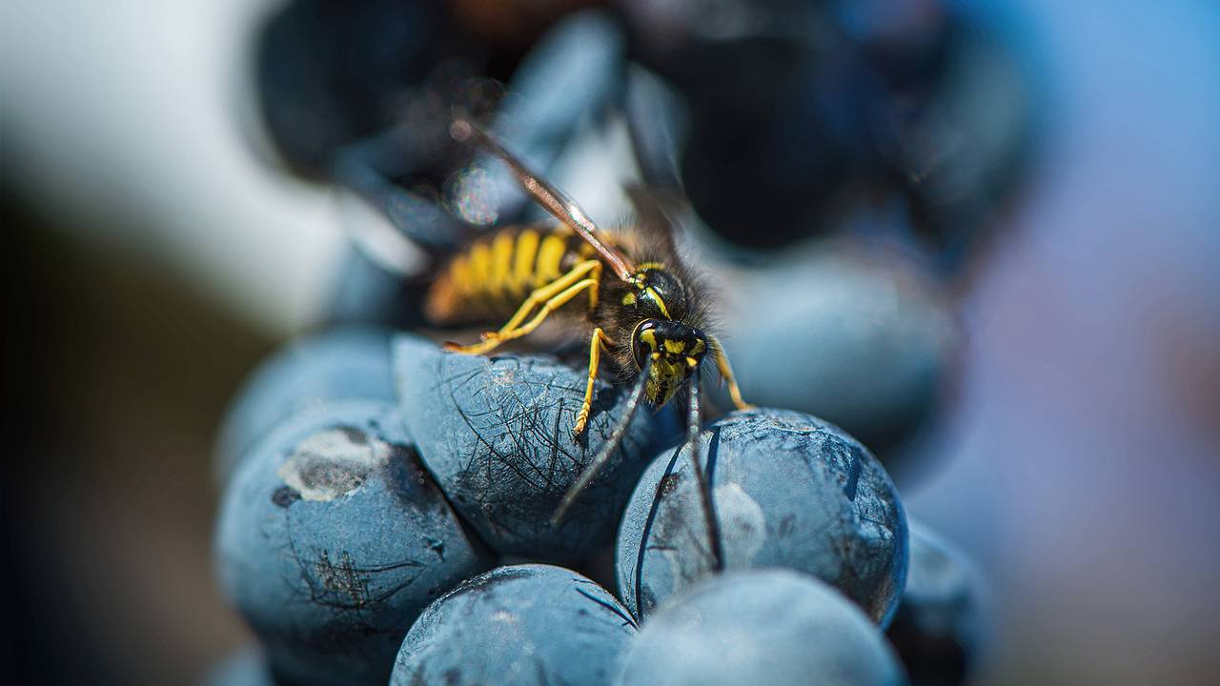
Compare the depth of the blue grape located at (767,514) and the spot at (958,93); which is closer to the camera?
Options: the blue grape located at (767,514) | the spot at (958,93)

the blue grape located at (767,514)

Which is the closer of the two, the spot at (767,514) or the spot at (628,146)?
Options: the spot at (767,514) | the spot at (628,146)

the spot at (767,514)

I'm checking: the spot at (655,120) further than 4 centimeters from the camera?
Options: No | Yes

Yes

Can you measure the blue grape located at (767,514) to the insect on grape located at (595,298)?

1.6 centimeters.

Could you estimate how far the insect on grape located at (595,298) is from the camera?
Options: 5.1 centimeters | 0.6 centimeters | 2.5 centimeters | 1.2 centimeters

5.1 centimeters

